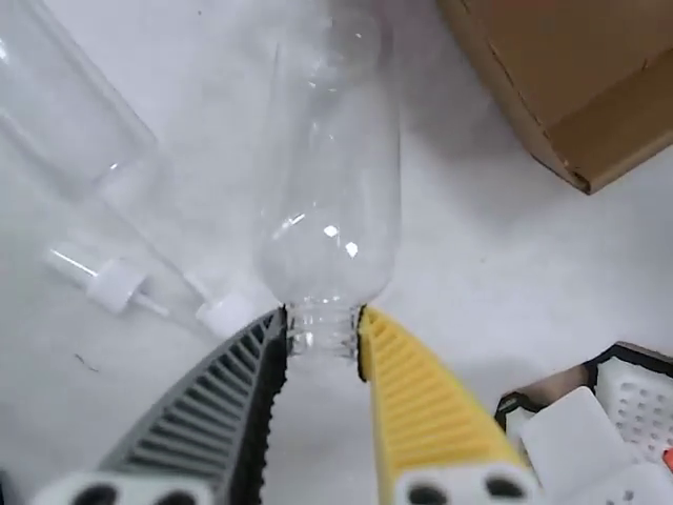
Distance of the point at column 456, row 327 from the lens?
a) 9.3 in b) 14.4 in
a
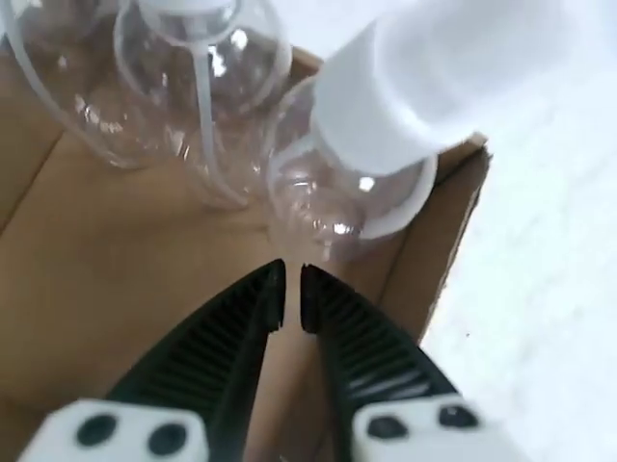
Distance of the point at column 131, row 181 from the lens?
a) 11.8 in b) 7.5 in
b
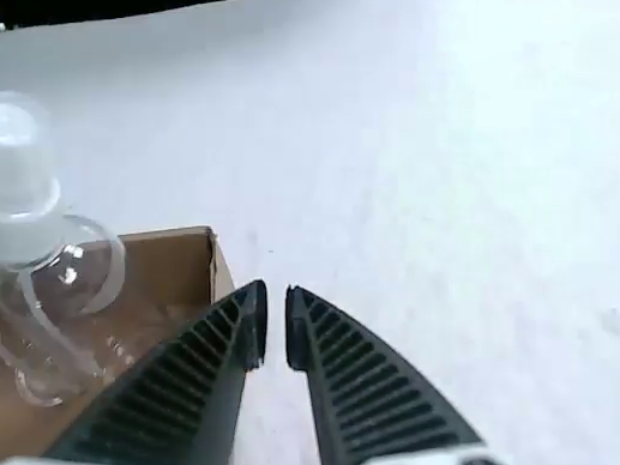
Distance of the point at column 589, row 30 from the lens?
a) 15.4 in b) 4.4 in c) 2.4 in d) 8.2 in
a
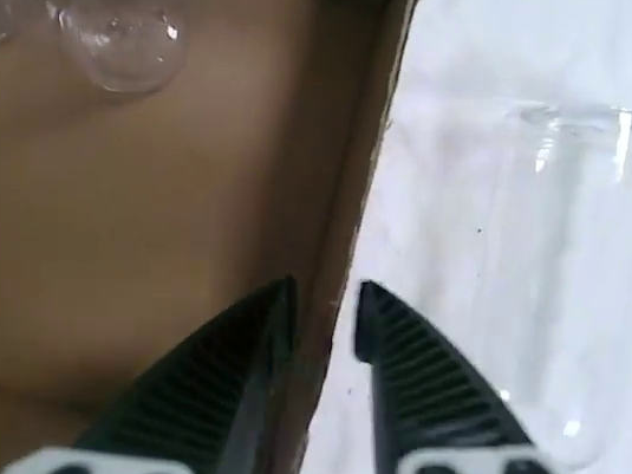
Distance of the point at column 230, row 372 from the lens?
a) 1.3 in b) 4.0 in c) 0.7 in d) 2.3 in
b
